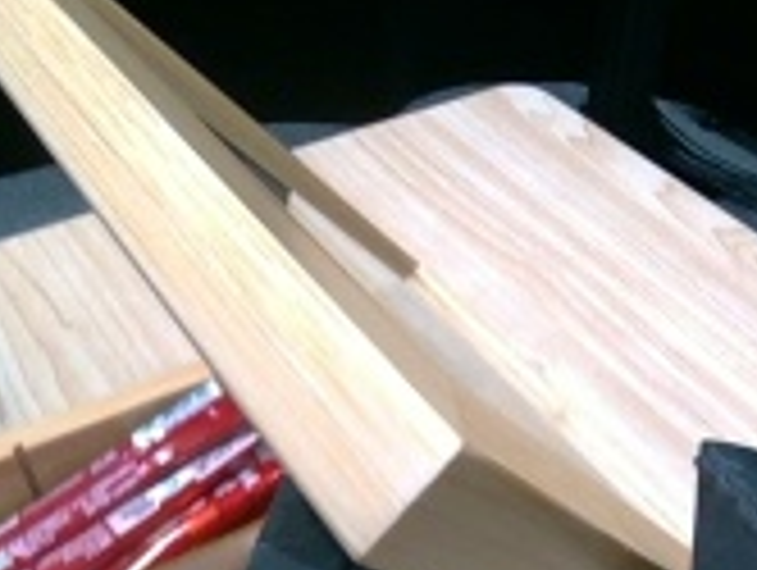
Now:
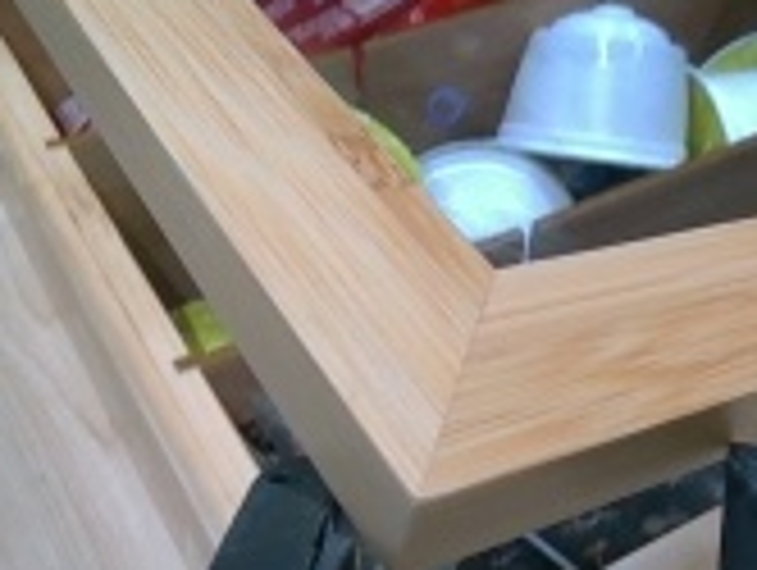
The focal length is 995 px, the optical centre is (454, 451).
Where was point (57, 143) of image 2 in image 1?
out of view
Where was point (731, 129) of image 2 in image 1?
out of view
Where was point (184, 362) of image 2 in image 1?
out of view
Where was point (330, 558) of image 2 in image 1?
on the gripper
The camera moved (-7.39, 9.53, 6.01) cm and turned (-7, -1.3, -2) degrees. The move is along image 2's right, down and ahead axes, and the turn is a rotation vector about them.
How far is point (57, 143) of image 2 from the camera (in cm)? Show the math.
Match in image 1: out of view, so can't triangulate
Depth by eye ~ 19.9 cm
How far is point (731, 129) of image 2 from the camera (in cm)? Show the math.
Match in image 1: out of view, so can't triangulate
Depth by eye ~ 22.6 cm
